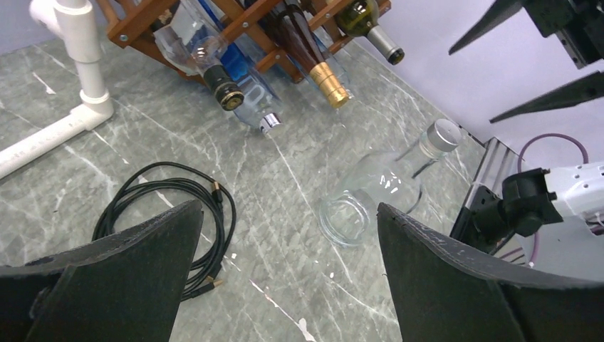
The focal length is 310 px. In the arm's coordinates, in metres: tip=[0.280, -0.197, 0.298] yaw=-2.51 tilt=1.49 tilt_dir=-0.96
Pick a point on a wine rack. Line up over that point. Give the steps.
Wine rack: pixel (129, 31)
Spot straight below the gripper: (224, 312)
Offset right in the picture ≈ -0.158 m
Offset up in the picture ≈ 0.242 m
Picture right, in the arm's axes = (cos(yaw), sin(yaw)) = (cos(-2.51), sin(-2.51)) = (-0.807, -0.590)
Picture up, in the arm's axes = (-sin(yaw), cos(yaw)) = (0.590, -0.807)
Move = offset right × picture right + offset up × picture up = -0.158 × (-0.807, -0.590) + 0.242 × (0.590, -0.807) = (0.270, -0.102) m
New position = tip + move = (0.280, -0.197) + (0.270, -0.102) = (0.550, -0.299) m
Length of the move = √(0.270² + (-0.102)²) = 0.289 m
Already lined up (within 0.02 m)? 0.289 ≥ 0.02, so no
